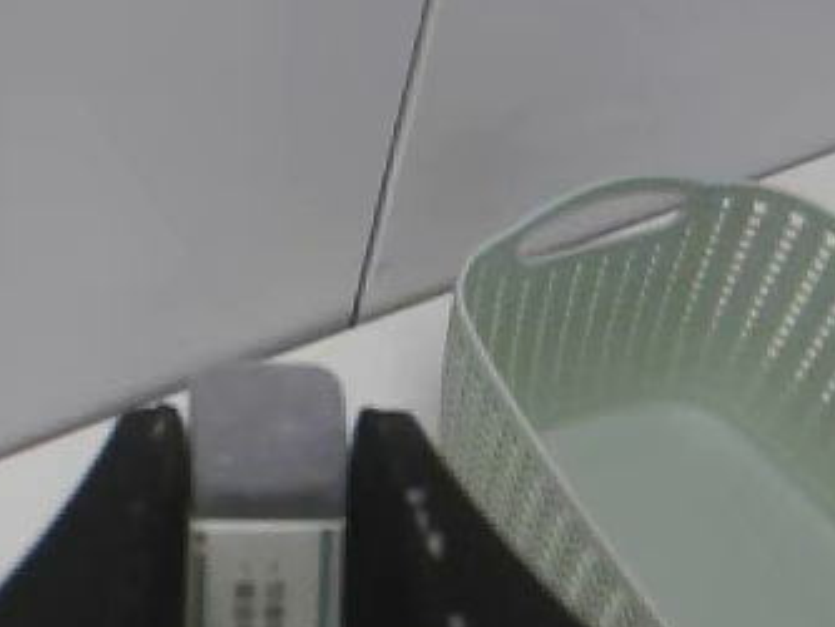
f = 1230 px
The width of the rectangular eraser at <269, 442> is 1.4 cm.
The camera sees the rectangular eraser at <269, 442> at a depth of 11.2 cm.
